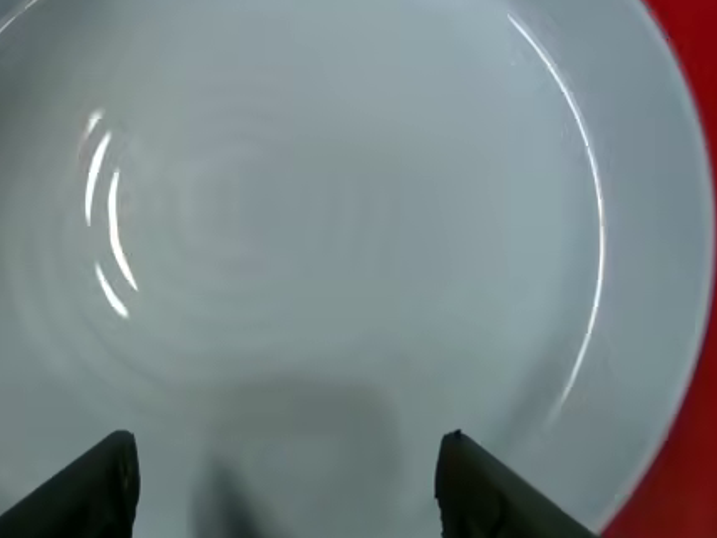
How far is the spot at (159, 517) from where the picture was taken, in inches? 4.4 inches
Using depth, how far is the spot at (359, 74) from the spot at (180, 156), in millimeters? 51 millimeters
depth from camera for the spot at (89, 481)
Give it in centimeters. 6.9 centimeters
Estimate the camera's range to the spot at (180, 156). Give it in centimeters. 13.7 centimeters
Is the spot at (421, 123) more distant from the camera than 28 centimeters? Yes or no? no
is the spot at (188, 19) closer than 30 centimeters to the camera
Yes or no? yes
